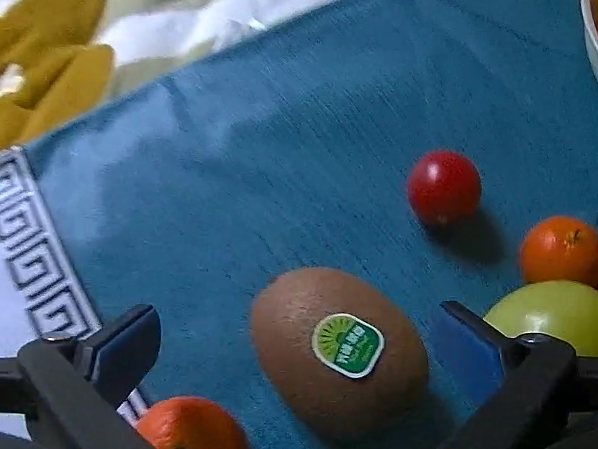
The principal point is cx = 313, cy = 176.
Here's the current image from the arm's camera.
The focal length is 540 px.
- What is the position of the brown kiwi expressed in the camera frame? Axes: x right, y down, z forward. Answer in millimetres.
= (12, 49, 159)
